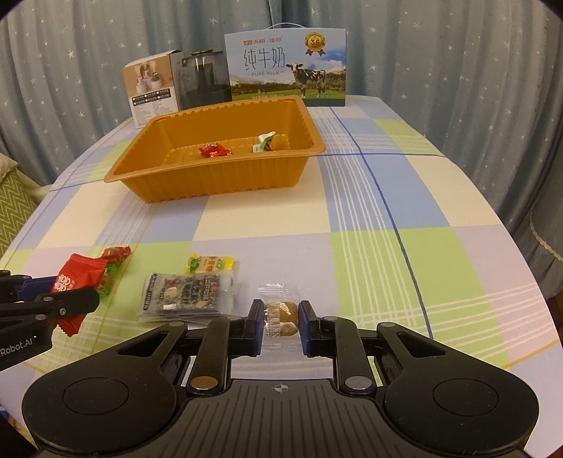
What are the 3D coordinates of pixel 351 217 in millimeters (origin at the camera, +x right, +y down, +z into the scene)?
(78, -29, 285)

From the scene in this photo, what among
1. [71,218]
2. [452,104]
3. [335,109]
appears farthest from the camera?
[452,104]

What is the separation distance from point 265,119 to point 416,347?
429 mm

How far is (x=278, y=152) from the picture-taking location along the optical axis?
0.889ft

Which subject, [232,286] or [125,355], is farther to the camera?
[232,286]

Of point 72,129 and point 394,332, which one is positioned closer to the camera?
point 394,332

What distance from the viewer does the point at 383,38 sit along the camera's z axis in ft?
1.861

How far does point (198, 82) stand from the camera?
1.666 feet

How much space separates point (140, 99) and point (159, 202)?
417 millimetres

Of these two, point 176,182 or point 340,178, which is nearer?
point 176,182

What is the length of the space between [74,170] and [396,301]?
0.661 m

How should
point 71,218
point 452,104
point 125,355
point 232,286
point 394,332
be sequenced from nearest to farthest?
point 125,355 < point 394,332 < point 232,286 < point 71,218 < point 452,104

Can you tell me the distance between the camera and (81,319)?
14.8 cm

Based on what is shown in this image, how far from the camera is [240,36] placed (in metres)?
0.447

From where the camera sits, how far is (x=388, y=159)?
37.4 centimetres

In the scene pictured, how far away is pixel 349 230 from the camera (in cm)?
26.9

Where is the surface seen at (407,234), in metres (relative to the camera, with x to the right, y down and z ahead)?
(0.136, -0.010, 0.261)

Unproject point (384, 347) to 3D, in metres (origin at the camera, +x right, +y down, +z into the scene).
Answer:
(0.034, 0.034, 0.077)

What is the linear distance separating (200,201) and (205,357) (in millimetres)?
282

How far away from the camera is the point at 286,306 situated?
0.439ft

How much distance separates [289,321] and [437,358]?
8.0 centimetres

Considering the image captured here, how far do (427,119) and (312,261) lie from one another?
0.821 meters

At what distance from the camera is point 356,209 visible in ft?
0.963
